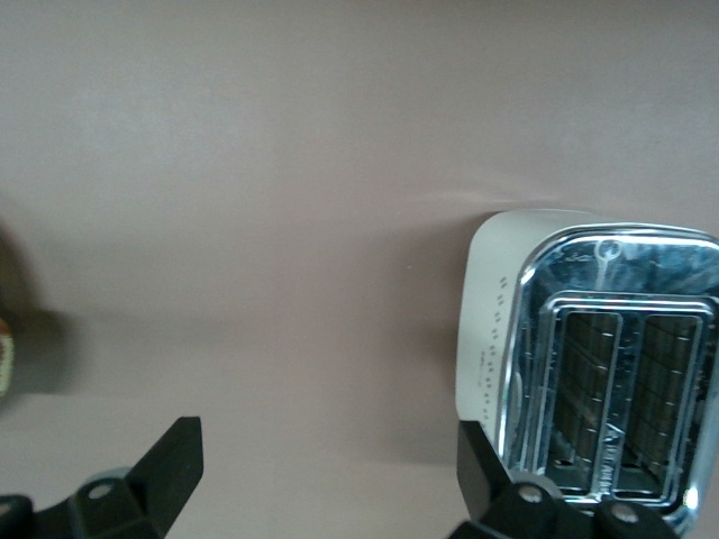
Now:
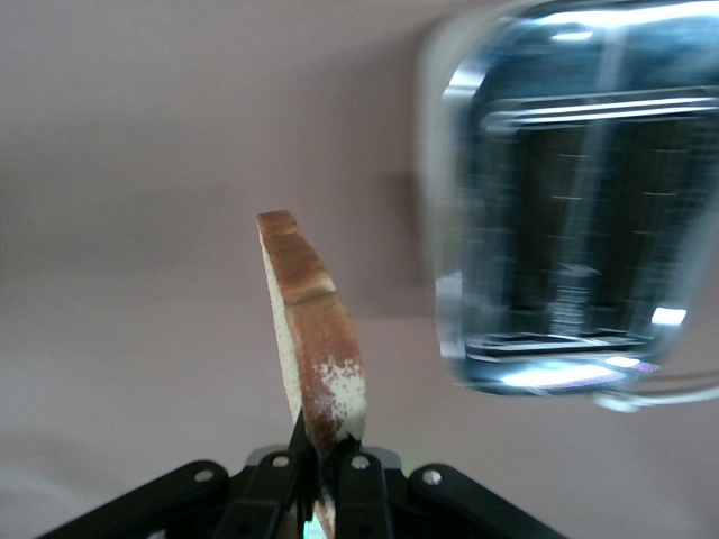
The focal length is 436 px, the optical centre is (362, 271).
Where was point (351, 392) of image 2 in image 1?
moved
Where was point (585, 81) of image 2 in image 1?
[621, 282]
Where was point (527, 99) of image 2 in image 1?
[577, 290]
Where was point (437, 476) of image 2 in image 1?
on the gripper
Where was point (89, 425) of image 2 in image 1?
out of view
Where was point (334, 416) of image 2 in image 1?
moved
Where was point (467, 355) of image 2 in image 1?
hidden
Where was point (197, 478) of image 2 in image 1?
on the gripper
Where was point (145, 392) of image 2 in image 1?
hidden
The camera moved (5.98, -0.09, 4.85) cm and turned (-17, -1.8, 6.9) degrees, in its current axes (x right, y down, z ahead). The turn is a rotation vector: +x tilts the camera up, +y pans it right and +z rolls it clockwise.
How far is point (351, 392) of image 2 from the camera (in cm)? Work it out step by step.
Match in image 1: it moved, so can't triangulate
Estimated depth ~ 12.8 cm
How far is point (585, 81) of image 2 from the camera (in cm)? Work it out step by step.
Match in image 1: (621, 282)
Lens distortion: small
Without the rotation = (621, 282) rotated by (17, 1.8, -6.9) degrees = (645, 114)
Parallax in x = 645 - 585 = 60 px
Pixels from centre = 645 - 362 = 283 px
Depth = (focal length * move right - pixels from centre * move ahead) / parallax = (436 * 5.98 - 283 * 4.85) / 60 = (2607.28 - 1372.55) / 60 = 1234.73 / 60 = 20.6 cm
